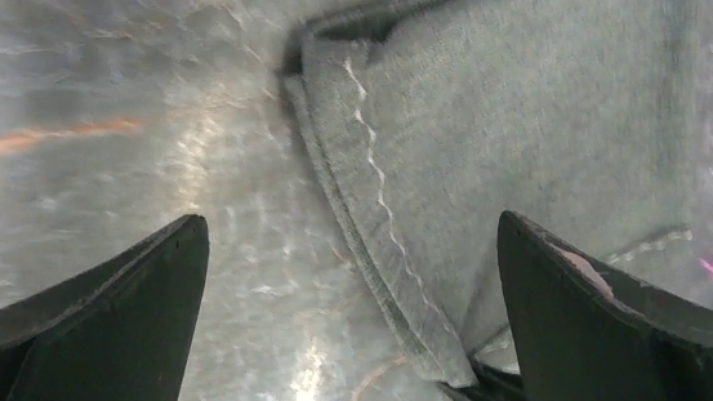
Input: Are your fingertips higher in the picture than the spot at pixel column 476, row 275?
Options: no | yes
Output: yes
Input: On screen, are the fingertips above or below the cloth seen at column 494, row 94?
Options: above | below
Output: below
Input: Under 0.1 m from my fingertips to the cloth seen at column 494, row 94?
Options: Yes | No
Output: No
